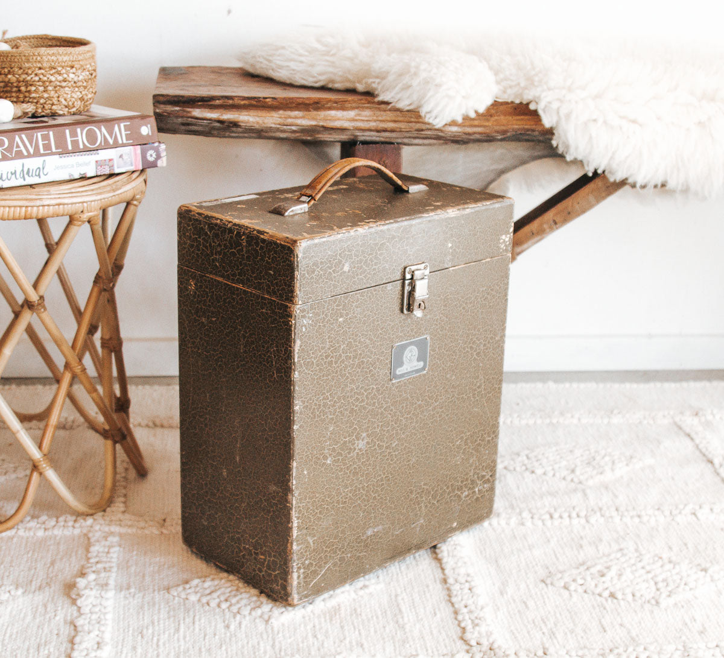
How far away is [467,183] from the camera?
1547mm

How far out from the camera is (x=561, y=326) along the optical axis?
175 cm

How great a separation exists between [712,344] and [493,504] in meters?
0.85

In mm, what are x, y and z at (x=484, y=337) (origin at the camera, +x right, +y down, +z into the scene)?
(157, 11, 1081)

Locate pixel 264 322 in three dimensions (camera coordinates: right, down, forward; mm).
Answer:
(-104, -6, 901)

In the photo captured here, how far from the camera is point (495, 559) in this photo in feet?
3.66

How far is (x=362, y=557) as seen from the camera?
1.04m

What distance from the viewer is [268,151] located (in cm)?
153

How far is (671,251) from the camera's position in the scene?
1716 millimetres

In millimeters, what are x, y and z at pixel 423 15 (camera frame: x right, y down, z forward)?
(109, -560, 1504)

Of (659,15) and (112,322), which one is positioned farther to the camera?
(659,15)

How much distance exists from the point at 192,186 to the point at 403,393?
2.39 ft

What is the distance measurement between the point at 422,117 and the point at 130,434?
2.06 feet

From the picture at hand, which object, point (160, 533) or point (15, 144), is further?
point (160, 533)

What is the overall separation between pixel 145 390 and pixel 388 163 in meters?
0.65

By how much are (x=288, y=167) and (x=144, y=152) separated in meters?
0.49

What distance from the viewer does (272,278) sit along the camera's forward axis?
0.88 meters

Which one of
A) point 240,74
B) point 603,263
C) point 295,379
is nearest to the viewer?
point 295,379

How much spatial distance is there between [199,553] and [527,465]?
550 millimetres

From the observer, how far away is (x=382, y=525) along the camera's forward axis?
1041 mm

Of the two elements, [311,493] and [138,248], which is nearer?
[311,493]

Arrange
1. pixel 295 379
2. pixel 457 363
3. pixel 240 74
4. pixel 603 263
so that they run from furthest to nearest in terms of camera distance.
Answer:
1. pixel 603 263
2. pixel 240 74
3. pixel 457 363
4. pixel 295 379

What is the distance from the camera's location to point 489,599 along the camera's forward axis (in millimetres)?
1035
